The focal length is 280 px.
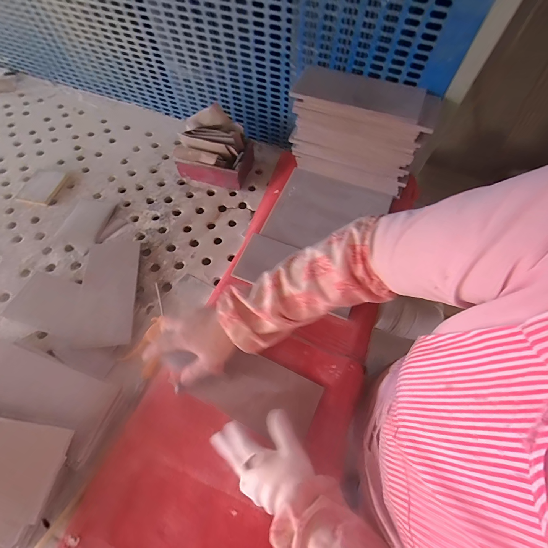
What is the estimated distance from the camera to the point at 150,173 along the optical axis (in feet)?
2.75

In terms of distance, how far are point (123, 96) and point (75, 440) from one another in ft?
3.38

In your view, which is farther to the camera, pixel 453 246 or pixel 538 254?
pixel 453 246

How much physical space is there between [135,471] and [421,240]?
567 millimetres

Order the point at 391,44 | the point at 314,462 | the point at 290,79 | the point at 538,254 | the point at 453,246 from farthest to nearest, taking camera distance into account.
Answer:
the point at 290,79
the point at 391,44
the point at 314,462
the point at 453,246
the point at 538,254

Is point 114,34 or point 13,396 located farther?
point 114,34

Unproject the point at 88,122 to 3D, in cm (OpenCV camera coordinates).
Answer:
(-62.5, -50.8, 94.3)

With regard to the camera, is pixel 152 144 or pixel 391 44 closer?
pixel 391 44

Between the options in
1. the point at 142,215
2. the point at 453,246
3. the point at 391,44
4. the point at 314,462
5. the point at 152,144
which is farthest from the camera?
the point at 152,144

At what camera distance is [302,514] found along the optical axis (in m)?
0.35

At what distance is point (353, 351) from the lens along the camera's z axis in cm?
56.7

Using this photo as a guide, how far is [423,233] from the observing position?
26.7 centimetres

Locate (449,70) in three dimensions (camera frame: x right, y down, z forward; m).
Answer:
(0.388, -0.451, 0.621)

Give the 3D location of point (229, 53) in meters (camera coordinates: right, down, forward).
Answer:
(-0.111, -0.554, 0.705)

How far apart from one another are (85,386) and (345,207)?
673 millimetres

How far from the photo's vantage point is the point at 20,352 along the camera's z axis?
546mm

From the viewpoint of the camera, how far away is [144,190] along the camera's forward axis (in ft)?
2.68

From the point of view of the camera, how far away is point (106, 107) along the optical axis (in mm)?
973

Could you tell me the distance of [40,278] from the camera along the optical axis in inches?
26.01

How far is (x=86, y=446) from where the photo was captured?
48.0 centimetres

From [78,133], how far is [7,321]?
0.64 meters

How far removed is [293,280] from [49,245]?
0.71m

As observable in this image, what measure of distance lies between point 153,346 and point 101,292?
12.50 inches
